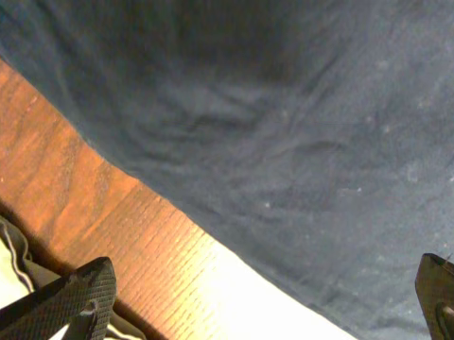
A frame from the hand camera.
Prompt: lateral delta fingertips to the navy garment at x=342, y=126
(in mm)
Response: right 46

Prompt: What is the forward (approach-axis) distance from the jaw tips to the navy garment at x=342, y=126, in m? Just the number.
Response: 0.103

